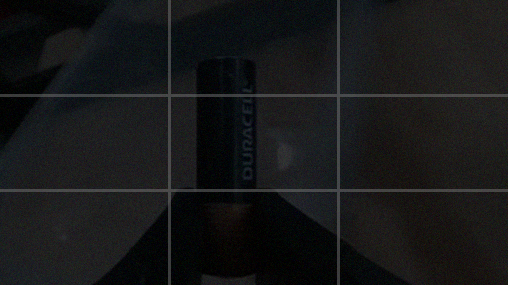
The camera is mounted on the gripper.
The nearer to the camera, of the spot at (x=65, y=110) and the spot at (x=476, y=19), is the spot at (x=65, y=110).
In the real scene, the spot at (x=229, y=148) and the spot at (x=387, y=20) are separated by 0.404 m, point to point.
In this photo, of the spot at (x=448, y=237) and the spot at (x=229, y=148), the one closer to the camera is the spot at (x=229, y=148).
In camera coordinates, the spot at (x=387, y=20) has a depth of 0.464 m.
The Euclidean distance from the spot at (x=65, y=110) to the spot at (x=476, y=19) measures 0.361 m.
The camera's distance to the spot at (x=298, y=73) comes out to 0.451 m.
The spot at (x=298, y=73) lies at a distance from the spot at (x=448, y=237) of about 0.204 m.
